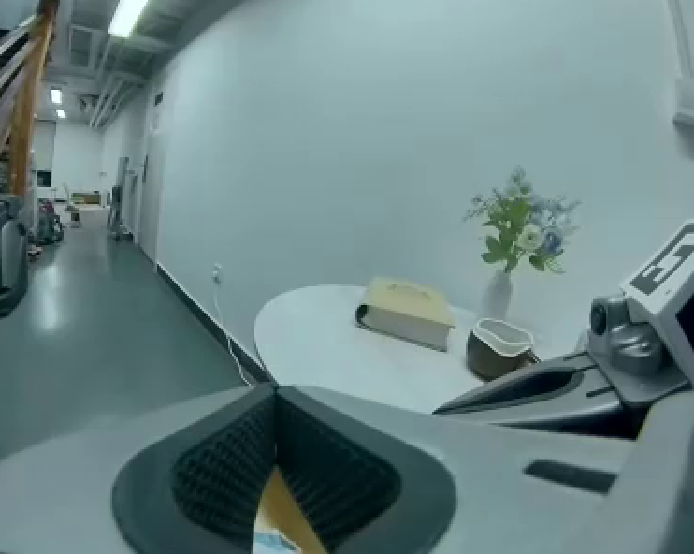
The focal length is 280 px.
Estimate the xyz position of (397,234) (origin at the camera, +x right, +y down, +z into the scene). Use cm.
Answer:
(15.0, -12.2, 84.4)

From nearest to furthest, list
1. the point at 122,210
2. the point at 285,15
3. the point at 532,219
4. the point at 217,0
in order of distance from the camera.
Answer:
the point at 532,219 < the point at 285,15 < the point at 217,0 < the point at 122,210

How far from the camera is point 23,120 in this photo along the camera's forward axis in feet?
3.14

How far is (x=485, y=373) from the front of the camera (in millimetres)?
402

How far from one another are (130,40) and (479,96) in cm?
313.6

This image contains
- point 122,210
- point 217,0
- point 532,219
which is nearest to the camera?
point 532,219

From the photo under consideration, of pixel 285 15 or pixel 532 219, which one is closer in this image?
pixel 532 219

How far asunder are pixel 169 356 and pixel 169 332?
25.2 cm

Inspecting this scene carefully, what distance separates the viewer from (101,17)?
1341mm

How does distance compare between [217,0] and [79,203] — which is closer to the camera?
[217,0]

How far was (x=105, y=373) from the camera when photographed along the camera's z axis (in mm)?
956

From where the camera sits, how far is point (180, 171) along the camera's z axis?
1.78 m

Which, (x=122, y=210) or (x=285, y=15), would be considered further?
(x=122, y=210)

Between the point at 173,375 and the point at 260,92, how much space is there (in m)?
1.45

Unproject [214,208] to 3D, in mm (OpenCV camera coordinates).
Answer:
(-757, -397, 1476)

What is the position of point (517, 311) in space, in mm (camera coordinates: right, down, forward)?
(410, 86, 671)

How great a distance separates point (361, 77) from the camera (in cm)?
84.9

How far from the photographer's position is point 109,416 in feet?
2.56

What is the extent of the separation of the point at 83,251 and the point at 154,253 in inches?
33.98

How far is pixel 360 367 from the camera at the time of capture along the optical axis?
37.3 cm

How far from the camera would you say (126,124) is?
3.04 metres

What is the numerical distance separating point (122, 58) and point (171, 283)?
2923 mm

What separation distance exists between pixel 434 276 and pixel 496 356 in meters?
0.42
